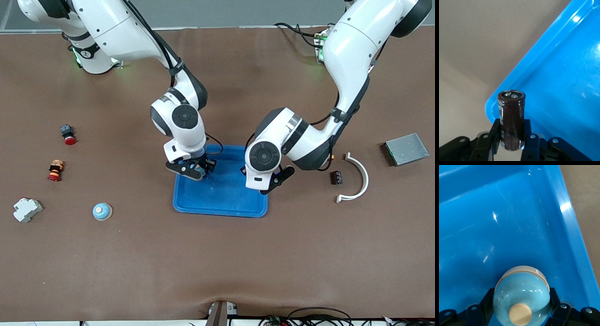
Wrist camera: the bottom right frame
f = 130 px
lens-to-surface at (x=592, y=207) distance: 6 in
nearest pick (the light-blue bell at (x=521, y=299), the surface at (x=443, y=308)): the light-blue bell at (x=521, y=299)
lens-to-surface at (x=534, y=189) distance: 6 in
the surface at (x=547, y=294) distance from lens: 5 in
